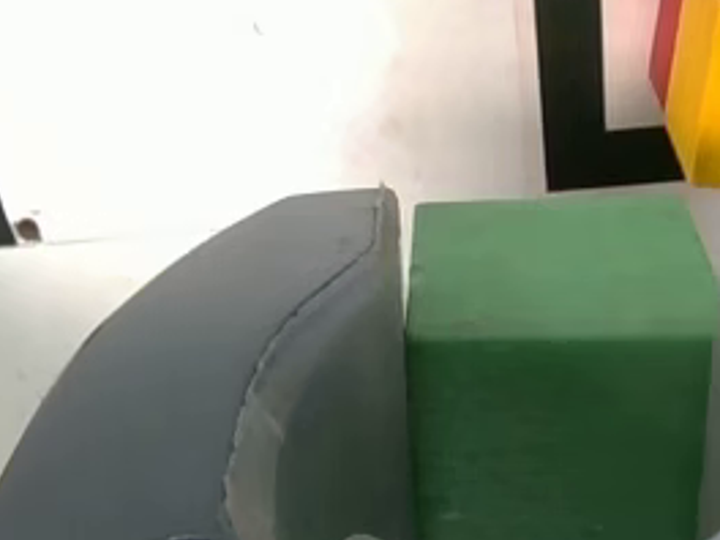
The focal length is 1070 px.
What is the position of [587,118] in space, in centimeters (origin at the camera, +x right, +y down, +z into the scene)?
(6.6, -4.3, 30.6)

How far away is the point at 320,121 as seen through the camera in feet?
1.03

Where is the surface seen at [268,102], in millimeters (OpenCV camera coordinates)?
(-26, -49, 314)

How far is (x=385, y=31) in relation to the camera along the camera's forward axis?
30.0 centimetres

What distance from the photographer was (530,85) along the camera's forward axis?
11.92 inches

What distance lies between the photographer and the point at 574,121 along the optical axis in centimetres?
30.7

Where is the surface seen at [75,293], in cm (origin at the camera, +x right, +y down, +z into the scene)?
(-9.4, 0.8, 35.4)

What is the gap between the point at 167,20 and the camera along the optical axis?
305mm

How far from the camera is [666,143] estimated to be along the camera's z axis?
1.006 ft

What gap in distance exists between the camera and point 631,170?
1.024 ft

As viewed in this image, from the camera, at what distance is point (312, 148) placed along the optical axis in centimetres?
31.9

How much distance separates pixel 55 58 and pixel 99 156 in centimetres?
3.2

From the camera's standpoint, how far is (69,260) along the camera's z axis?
34.8cm
